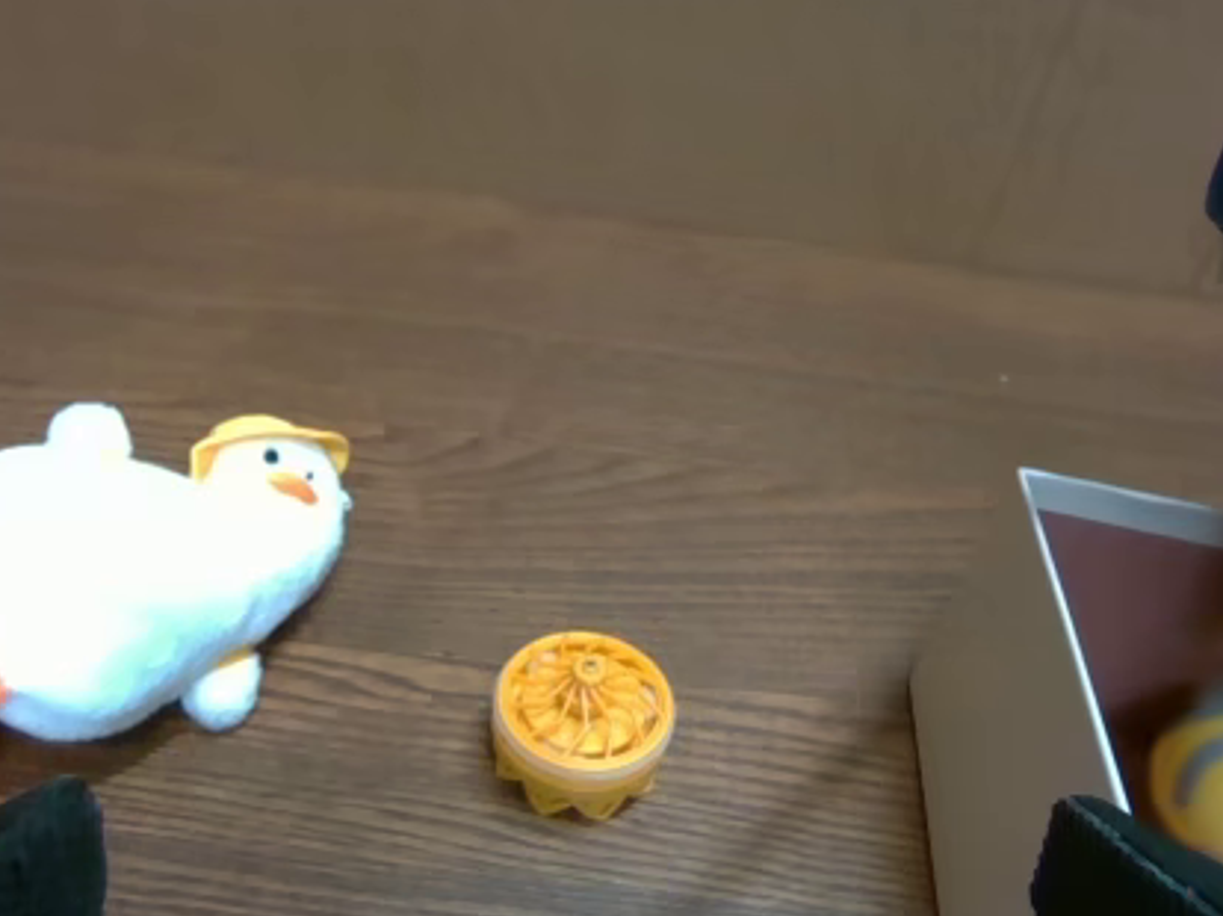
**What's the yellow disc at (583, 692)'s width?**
5.0 centimetres

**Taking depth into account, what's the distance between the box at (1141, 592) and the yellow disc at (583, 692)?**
My estimate is 16.8 centimetres.

